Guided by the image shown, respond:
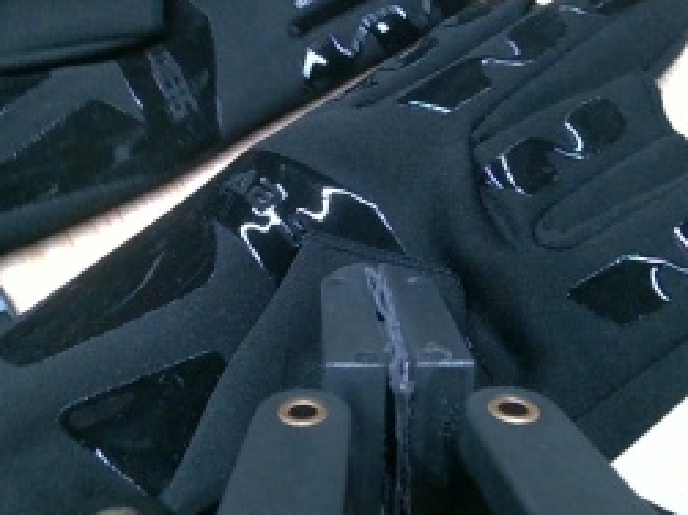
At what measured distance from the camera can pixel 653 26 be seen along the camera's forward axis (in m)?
0.150

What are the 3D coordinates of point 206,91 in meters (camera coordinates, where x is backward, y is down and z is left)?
(-0.151, -0.042, 0.035)

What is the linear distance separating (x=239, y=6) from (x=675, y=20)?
11.2 centimetres

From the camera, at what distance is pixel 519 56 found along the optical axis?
141 millimetres

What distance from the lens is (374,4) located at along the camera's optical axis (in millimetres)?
164

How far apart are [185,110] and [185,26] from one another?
0.090ft

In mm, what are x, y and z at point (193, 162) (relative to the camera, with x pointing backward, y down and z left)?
(-147, -23, 37)

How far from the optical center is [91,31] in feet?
0.513

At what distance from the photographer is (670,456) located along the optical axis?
0.344 ft

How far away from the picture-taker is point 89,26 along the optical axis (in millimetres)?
157

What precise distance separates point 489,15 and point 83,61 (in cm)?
10.7

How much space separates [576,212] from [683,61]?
0.065 metres

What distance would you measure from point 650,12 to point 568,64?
0.032 metres

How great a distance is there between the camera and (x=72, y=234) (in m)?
0.141

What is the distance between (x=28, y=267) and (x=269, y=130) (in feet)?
0.221

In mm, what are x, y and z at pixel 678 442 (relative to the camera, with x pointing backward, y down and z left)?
(-104, 32, -58)

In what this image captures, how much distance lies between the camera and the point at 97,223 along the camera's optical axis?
0.465ft

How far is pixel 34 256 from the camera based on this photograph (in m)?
0.139
